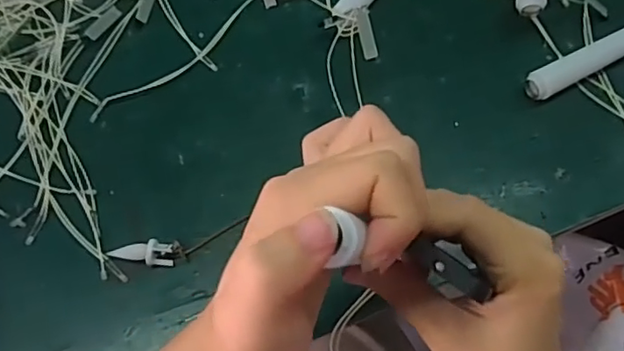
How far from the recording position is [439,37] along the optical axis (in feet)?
1.353

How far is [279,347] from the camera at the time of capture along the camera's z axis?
7.71 inches

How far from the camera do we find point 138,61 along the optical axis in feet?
1.328

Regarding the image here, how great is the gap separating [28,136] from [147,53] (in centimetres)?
9.5

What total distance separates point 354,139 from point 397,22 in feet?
0.700

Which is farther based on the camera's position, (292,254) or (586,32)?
(586,32)

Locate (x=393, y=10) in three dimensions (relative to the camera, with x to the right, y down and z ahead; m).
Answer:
(0.059, -0.119, 0.421)

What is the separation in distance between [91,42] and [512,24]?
0.297m

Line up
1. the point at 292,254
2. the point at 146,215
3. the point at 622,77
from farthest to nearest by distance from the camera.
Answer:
1. the point at 622,77
2. the point at 146,215
3. the point at 292,254

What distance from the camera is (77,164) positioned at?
1.227 ft

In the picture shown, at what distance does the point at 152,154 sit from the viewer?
1.247ft

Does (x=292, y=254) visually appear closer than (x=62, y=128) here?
Yes

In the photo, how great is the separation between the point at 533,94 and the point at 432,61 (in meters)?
0.071

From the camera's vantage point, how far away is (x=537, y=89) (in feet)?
1.268

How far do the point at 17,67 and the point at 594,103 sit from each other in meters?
0.390

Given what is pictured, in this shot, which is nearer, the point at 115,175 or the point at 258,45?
the point at 115,175

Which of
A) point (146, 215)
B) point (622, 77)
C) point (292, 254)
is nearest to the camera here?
point (292, 254)

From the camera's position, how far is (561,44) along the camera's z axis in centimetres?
41.2

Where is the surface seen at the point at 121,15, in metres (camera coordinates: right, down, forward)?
(-0.135, -0.114, 0.418)

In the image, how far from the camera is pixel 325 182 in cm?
19.9

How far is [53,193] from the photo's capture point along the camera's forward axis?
1.196 feet

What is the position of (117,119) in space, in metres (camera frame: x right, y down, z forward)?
(-0.129, -0.037, 0.389)

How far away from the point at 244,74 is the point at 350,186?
227mm
